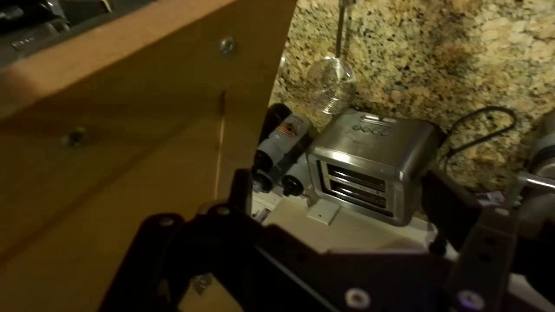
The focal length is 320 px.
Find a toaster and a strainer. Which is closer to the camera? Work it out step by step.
Toaster: at (370, 154), depth ≈ 70.5 cm
Strainer: at (330, 77), depth ≈ 84.0 cm
Compare the depths: 70.5 < 84.0
Closer to the camera: toaster
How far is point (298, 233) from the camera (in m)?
0.867
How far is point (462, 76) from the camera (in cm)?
64.7
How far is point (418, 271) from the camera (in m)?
0.089
